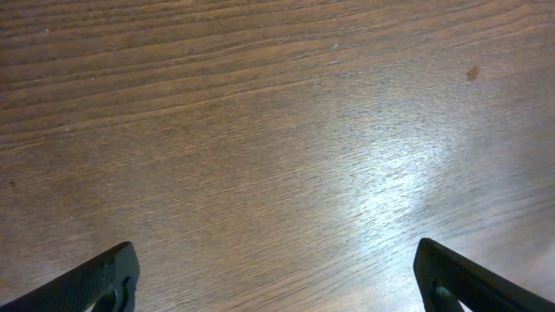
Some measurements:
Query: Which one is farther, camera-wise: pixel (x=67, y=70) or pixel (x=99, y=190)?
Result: Given pixel (x=67, y=70) and pixel (x=99, y=190), the farther one from the lens is pixel (x=99, y=190).
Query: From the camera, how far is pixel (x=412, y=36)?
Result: From the lens, pixel (x=412, y=36) is about 17 cm away.
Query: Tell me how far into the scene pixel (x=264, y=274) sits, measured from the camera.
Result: In camera coordinates, pixel (x=264, y=274) has a depth of 20 cm.
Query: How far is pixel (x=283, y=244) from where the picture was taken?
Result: Seen from the camera, pixel (x=283, y=244) lies at a depth of 20 cm.
